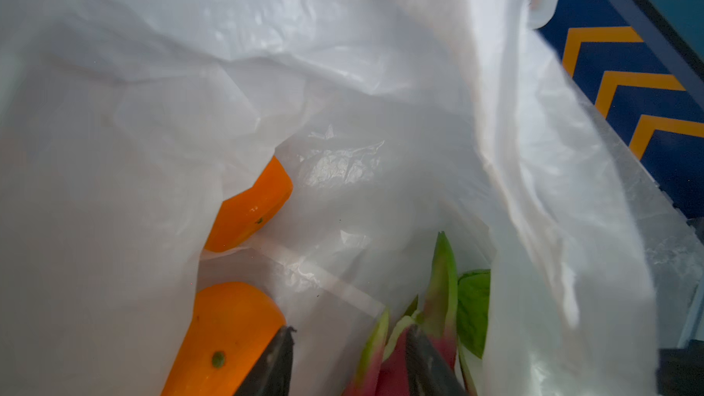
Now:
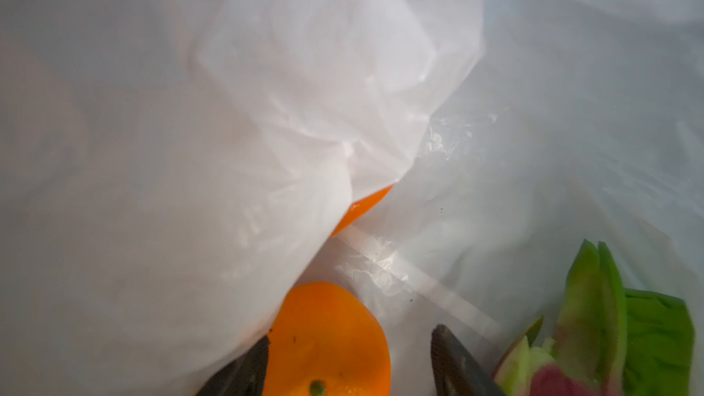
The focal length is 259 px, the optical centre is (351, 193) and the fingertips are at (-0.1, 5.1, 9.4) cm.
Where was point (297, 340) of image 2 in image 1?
[200, 319]
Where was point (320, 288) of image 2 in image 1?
[231, 284]
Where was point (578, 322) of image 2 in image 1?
[438, 295]
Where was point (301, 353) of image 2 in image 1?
[205, 330]
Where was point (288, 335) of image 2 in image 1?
[194, 317]
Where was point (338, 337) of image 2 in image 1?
[236, 315]
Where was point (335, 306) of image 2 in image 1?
[238, 294]
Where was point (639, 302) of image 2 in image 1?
[480, 276]
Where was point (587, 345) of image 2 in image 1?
[441, 310]
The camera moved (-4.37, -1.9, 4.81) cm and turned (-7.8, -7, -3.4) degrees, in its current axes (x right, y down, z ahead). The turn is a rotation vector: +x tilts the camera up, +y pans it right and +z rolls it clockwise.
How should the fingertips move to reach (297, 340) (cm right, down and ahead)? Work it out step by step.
Match in image 1: (200, 319)
Lens distortion: small
Without the rotation = (200, 319) rotated by (7.8, 7, 3.4) degrees = (241, 265)
Parallax in y = 265 - 340 = -75 px
Pixels from centre = 265 - 193 = 72 px
Depth = (focal length * move down - pixels from centre * move ahead) / parallax = (259 * (-1.9) - 72 * 4.81) / (-75) = (-492.1 - 346.32) / (-75) = -838.42 / (-75) = 11.2 cm
Right of the camera ~ -2.3 cm
Down from the camera ~ 6.0 cm
From the fingertips = (right, down, depth) - fingertips = (-2.3, 6.0, 11.2) - (-0.1, 5.1, 9.4) = (-2.2, 0.9, 1.8) cm
Between the fingers? maybe
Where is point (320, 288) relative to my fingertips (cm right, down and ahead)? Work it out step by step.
Match in image 1: (231, 284)
Lens distortion: small
Without the rotation = (231, 284) rotated by (7.8, 7, 3.4) degrees = (267, 237)
Parallax in x = 267 - 320 = -53 px
Pixels from centre = 267 - 351 = -84 px
Depth = (focal length * move right - pixels from centre * move ahead) / parallax = (259 * (-4.37) - (-84) * 4.81) / (-53) = (-1131.83 - (-404.04)) / (-53) = -727.79 / (-53) = 13.7 cm
Right of the camera ~ -1.6 cm
Down from the camera ~ 4.7 cm
From the fingertips = (right, down, depth) - fingertips = (-1.6, 4.7, 13.7) - (-0.1, 5.1, 9.4) = (-1.5, -0.4, 4.3) cm
Between the fingers? no
